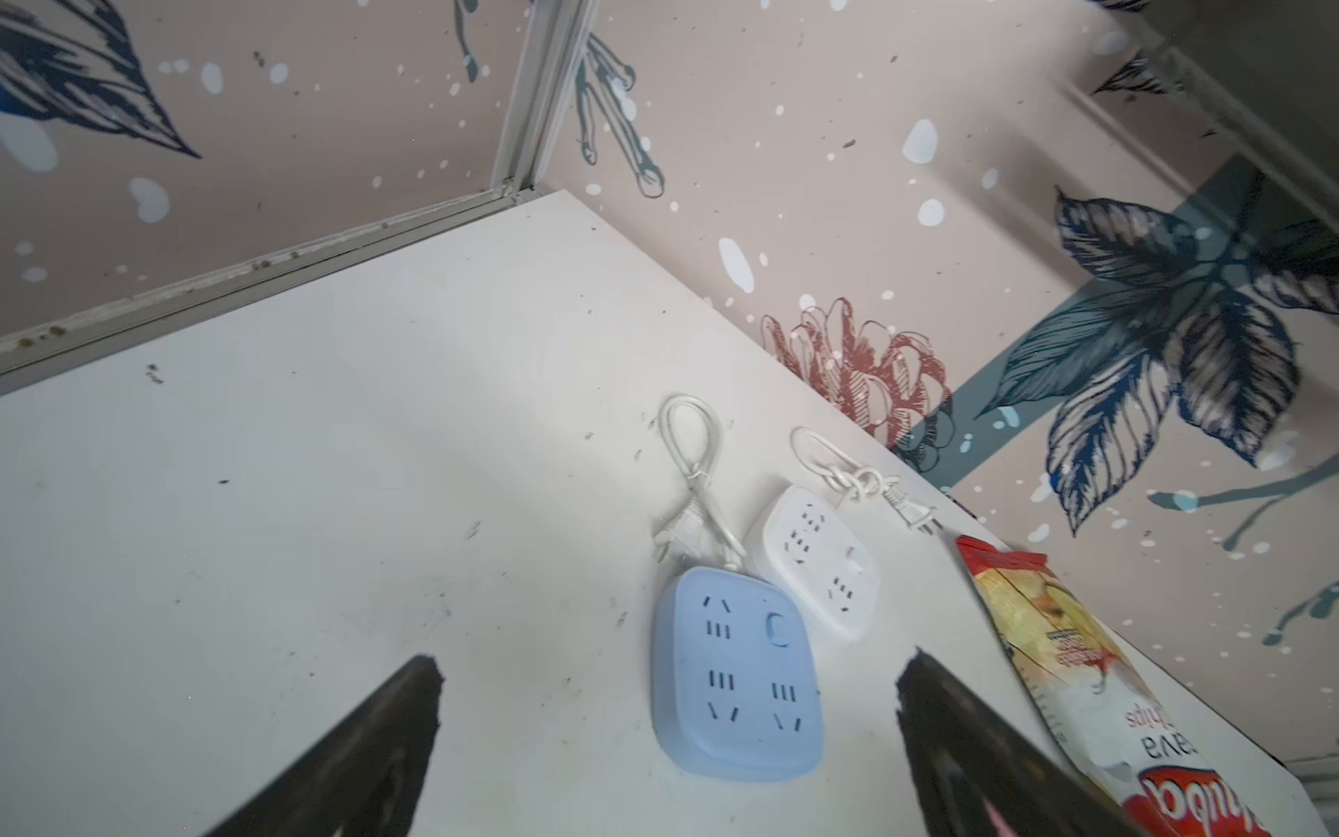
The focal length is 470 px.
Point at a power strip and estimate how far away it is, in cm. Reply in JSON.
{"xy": [806, 553], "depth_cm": 34.4}
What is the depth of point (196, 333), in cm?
25.7
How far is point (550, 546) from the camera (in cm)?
28.5
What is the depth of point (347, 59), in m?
0.329
